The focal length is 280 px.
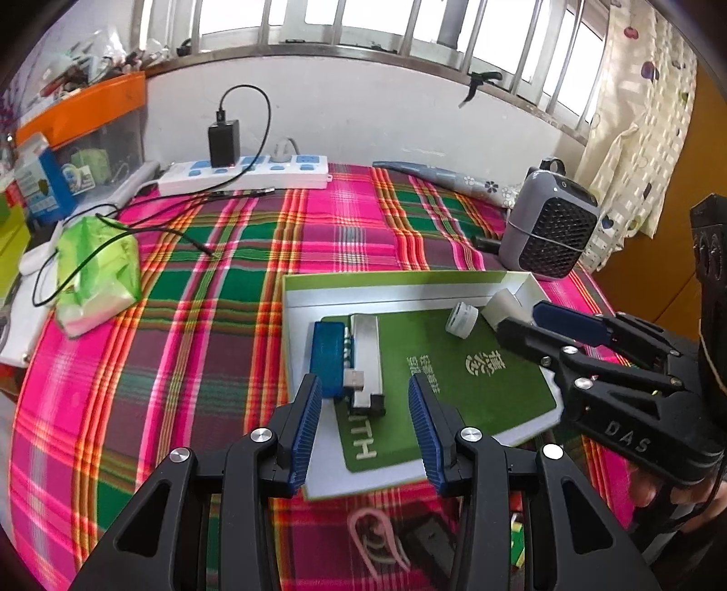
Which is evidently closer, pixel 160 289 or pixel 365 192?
pixel 160 289

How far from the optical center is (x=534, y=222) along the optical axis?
24.6cm

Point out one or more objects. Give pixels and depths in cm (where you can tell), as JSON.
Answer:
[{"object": "white round cap", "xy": [464, 321], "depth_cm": 20.8}, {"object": "green tissue pack", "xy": [98, 268]}, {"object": "shallow green-rimmed box", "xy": [391, 277], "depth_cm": 21.6}, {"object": "white power strip", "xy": [246, 175], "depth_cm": 32.2}, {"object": "white block", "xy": [502, 305], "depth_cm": 21.9}, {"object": "grey heater", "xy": [550, 232], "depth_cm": 24.6}]

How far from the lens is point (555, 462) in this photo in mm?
57

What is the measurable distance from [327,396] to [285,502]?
0.073 m

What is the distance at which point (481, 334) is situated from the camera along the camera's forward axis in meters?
0.232

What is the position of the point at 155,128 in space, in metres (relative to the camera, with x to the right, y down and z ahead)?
(-0.435, -0.380, 0.374)

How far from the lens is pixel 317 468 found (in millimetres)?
143

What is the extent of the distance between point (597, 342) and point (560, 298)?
21.0cm

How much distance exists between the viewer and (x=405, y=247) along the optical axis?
290 millimetres

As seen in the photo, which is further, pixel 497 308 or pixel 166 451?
pixel 497 308

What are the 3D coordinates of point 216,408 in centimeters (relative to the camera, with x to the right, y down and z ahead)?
(-9.4, 6.5, 15.7)

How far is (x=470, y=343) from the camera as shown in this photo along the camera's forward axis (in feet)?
0.732

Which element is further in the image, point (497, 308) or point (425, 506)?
point (497, 308)

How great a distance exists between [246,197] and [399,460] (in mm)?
341

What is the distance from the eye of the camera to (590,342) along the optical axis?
132mm

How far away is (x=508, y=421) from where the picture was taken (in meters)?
0.181

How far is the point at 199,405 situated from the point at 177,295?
0.349ft
